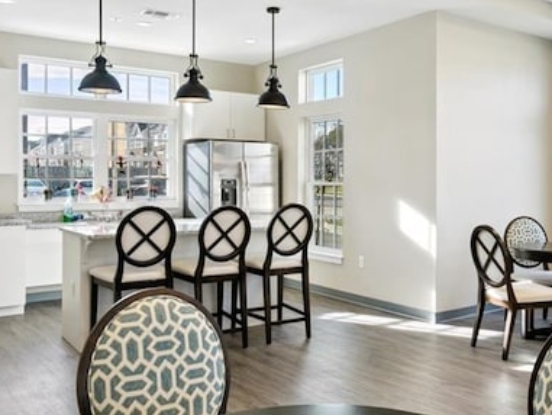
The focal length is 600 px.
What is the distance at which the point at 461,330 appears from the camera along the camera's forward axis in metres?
5.21

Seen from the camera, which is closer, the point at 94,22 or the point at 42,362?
the point at 42,362

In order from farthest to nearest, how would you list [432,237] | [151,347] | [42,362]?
[432,237] > [42,362] > [151,347]

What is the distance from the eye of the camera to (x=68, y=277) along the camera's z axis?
503cm

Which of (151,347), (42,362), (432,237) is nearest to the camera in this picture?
(151,347)

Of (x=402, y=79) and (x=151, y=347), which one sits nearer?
(x=151, y=347)

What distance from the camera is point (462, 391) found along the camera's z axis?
3.70 m

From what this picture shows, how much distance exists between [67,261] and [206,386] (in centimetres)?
361

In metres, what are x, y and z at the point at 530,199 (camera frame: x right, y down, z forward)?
(2.73, -0.08, 6.19)

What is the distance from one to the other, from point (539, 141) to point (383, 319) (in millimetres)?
2638

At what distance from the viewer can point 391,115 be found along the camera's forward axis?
5.85 meters

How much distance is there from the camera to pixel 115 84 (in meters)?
4.84

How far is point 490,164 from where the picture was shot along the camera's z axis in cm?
582

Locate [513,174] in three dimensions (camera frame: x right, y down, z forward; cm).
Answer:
(247, -34, 602)

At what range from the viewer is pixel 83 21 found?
20.0ft

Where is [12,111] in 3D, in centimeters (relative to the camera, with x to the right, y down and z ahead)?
(-272, -101, 643)

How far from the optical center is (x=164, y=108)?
24.9 feet

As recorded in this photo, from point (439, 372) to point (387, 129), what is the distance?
104 inches

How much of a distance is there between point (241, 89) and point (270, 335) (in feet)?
13.8

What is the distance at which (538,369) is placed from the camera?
1.59 metres

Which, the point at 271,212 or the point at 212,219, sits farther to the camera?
the point at 271,212

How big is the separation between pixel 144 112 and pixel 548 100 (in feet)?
15.6

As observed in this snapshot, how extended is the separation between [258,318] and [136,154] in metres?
3.33
